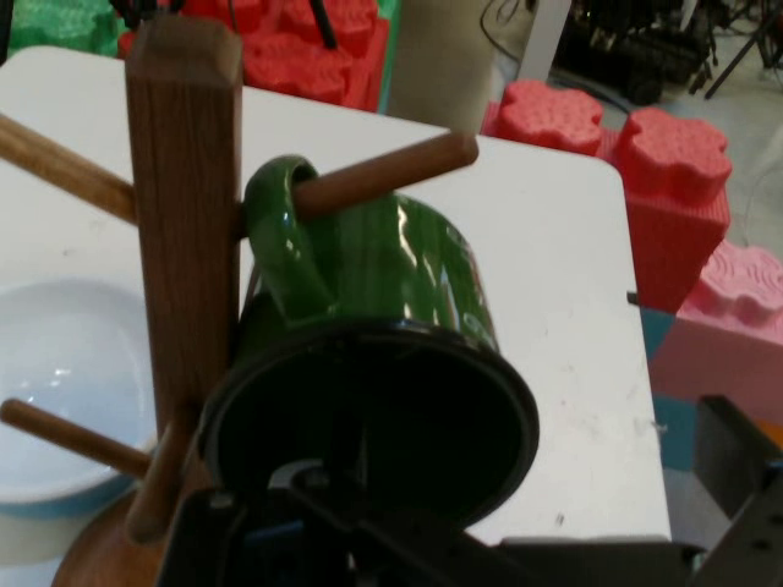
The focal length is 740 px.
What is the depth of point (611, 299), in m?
0.59
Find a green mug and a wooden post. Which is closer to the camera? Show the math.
Green mug: at (365, 336), depth ~ 17.4 cm
Wooden post: at (184, 67), depth ~ 15.0 cm
Compare the depths: 15.0 < 17.4
Answer: wooden post
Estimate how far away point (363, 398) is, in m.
0.25
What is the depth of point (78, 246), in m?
0.54
